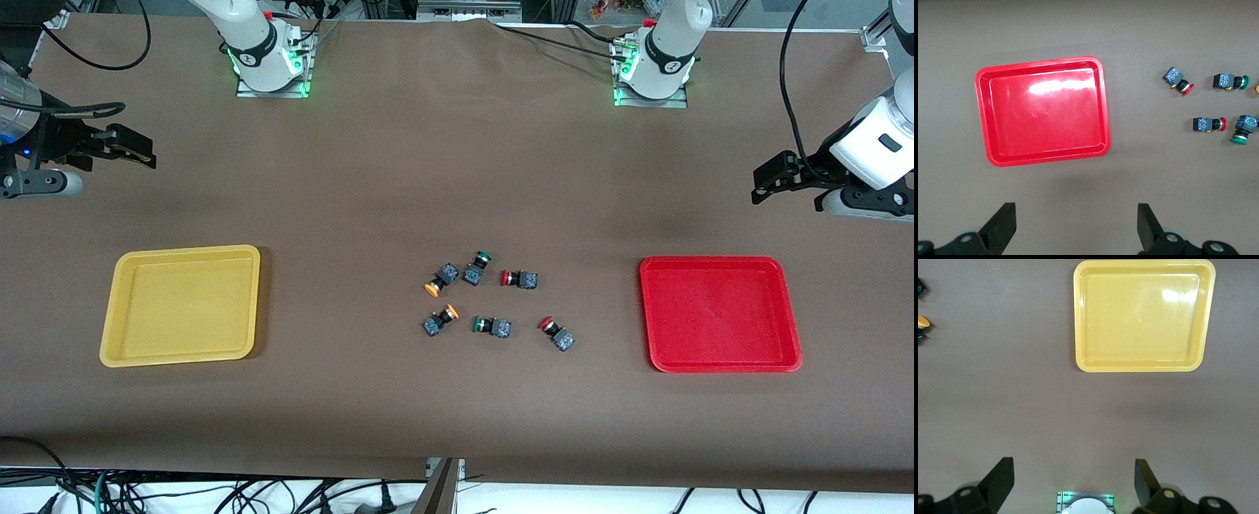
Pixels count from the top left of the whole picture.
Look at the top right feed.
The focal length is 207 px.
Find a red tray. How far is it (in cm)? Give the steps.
Pixel: (1043, 64)
Edges: (980, 118), (1107, 104)
Size in pixels = √((1107 - 980)² + (118 - 104)²) = 128 px
Real size ≈ 33.3 cm
Distance from the camera = focal length × real size / size in pixels = 207 × 33.3 / 128 = 53.9 cm
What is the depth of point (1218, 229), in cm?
60.7
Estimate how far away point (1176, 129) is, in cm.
57.7
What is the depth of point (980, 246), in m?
0.096
